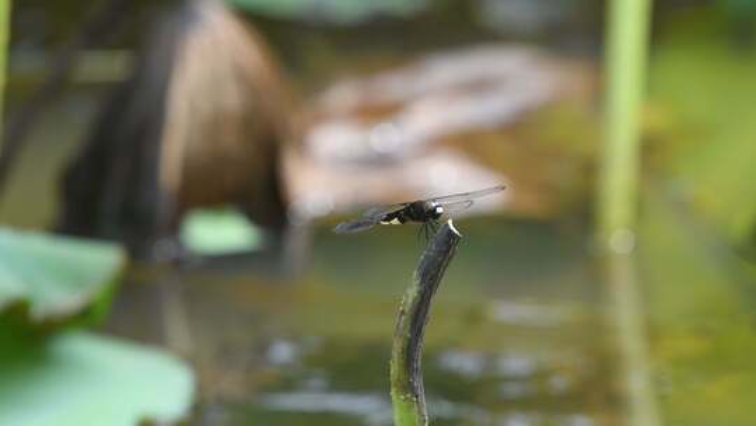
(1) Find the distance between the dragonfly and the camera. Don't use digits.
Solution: sixty-five centimetres
